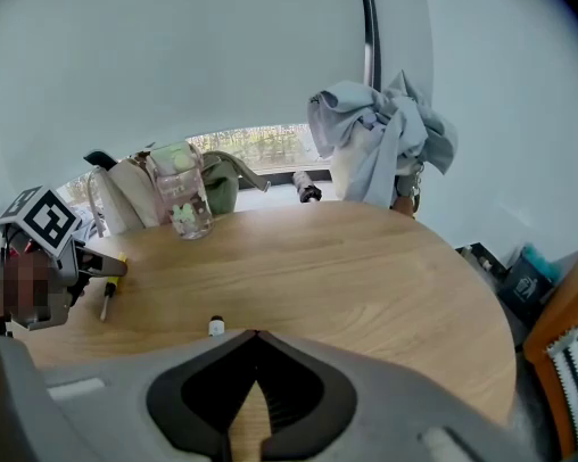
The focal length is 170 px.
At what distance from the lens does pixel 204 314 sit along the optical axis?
0.173m

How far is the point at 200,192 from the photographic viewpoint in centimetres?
27.6

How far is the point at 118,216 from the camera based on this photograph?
312 mm

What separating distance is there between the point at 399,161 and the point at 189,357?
50.5 cm

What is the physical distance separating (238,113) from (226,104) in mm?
48

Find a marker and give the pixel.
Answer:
[217, 327]

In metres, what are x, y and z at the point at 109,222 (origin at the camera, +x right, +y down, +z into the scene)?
(-0.481, -0.036, 0.317)

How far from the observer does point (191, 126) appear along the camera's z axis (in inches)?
18.62

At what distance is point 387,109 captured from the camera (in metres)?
0.341

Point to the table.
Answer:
[378, 265]

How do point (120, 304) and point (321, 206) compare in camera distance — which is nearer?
point (120, 304)

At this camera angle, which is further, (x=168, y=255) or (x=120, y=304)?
(x=168, y=255)

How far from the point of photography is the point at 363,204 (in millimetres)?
415

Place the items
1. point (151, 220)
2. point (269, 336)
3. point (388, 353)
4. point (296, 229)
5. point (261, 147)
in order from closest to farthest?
point (269, 336)
point (388, 353)
point (296, 229)
point (151, 220)
point (261, 147)

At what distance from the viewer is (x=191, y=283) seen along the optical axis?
21.0 centimetres

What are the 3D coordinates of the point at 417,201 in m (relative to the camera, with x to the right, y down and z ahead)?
(0.382, -0.091, 0.466)

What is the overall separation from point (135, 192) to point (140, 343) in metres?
0.345

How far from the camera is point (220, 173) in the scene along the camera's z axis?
13.73 inches

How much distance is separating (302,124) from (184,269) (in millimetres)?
619
